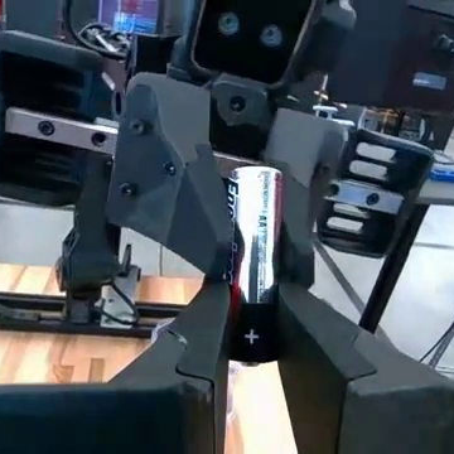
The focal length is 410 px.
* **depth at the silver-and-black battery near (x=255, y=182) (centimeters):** 10.1
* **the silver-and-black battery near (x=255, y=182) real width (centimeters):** 1.2
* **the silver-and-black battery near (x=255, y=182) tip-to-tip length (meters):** 0.047
